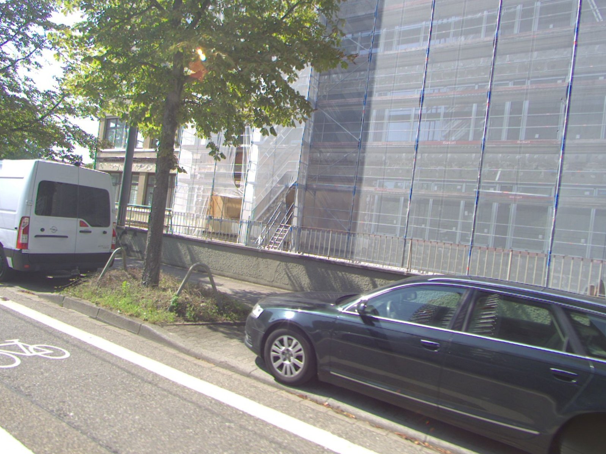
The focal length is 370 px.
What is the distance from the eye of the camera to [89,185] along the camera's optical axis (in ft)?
26.8

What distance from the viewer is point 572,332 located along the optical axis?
3015 mm

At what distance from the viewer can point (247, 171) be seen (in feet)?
62.9

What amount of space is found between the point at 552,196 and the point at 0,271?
1753cm

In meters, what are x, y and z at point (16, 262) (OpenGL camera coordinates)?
(-5.48, -0.65, -7.06)

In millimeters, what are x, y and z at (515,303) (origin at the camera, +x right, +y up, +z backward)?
(1898, -663, -3344)

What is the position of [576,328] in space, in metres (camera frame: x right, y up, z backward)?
(2.29, -0.82, -3.14)

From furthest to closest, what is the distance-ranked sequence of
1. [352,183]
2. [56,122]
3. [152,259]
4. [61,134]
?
1. [352,183]
2. [56,122]
3. [61,134]
4. [152,259]

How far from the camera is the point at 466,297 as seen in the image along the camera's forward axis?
137 inches

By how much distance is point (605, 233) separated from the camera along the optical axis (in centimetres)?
1265

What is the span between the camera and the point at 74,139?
1291 centimetres

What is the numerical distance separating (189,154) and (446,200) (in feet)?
49.3

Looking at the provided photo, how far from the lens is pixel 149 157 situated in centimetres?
2688

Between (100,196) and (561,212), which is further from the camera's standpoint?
(561,212)

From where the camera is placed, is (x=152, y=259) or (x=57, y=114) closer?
(x=152, y=259)

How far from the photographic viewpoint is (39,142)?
39.5 feet

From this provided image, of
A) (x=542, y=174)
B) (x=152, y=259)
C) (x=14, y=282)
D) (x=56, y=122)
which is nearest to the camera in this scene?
(x=152, y=259)

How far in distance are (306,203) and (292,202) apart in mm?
911

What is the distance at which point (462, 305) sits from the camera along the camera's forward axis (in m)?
3.52

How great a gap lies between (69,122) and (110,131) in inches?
773

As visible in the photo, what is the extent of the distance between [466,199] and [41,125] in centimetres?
1585

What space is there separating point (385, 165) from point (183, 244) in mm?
10698

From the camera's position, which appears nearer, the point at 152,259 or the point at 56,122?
the point at 152,259
